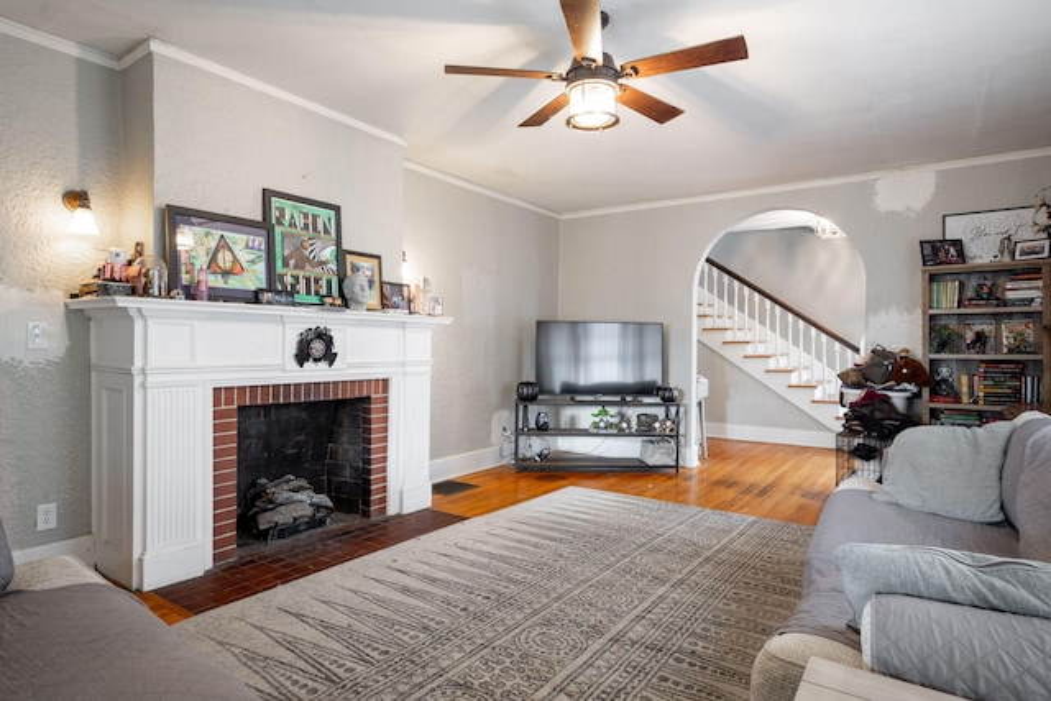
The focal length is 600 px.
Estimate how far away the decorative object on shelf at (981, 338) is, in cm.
431.6
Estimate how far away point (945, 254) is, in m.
4.355
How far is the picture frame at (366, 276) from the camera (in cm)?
385.5
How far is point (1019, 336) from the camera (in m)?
4.172
